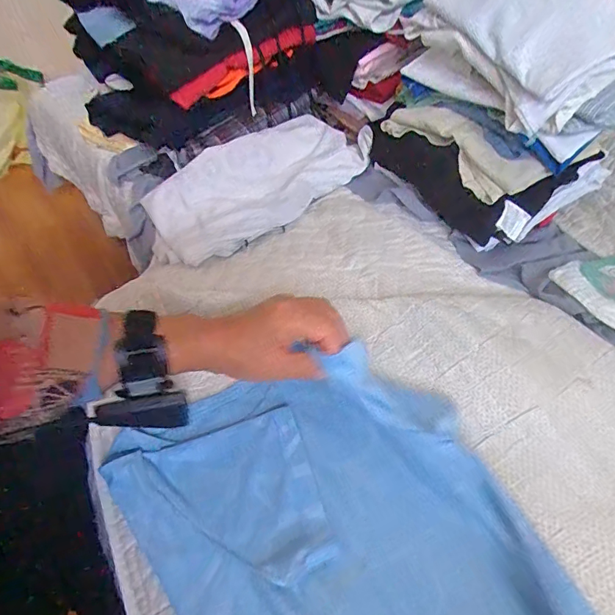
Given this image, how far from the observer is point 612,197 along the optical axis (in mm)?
565

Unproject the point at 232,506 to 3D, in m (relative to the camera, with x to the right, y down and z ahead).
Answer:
(-0.061, 0.162, 0.355)

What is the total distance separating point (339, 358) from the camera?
1.160ft

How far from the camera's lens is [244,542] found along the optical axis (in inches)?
13.23

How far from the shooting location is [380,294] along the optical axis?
49.7 cm

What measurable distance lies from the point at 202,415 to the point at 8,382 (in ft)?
0.565

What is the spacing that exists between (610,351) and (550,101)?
0.243m

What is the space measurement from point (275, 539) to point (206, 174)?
484 mm

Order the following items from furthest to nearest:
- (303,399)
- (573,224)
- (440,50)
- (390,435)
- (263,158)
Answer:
(263,158)
(573,224)
(440,50)
(303,399)
(390,435)

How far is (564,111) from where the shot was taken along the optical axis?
434mm

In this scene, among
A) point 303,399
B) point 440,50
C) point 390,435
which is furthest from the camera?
point 440,50

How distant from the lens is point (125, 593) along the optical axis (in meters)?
0.349

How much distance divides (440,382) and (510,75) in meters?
0.317

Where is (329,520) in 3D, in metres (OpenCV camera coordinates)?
(0.017, 0.165, 0.338)

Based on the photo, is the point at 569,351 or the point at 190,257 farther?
the point at 190,257

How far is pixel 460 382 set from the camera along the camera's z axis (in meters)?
0.416

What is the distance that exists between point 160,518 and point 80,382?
5.37 inches

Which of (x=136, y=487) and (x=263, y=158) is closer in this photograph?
(x=136, y=487)

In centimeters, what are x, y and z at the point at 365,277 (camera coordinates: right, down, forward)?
(6.9, -3.5, 52.3)

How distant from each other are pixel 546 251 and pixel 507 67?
0.208 m

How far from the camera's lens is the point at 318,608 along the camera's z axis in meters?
0.300

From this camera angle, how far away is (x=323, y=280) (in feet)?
1.747

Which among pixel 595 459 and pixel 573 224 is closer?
pixel 595 459
